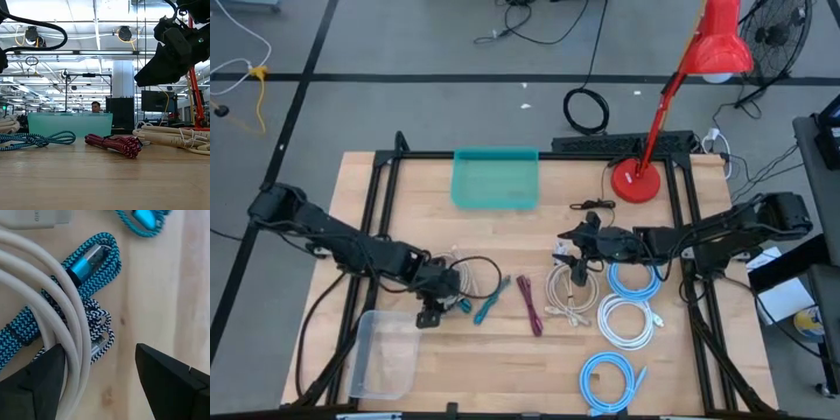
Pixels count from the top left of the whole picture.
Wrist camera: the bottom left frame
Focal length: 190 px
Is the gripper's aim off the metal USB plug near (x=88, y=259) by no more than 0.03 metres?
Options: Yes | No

No

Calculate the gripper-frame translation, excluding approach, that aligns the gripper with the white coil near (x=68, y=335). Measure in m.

0.017 metres left, then 0.011 metres up

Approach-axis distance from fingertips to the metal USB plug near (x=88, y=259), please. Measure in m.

0.023 metres

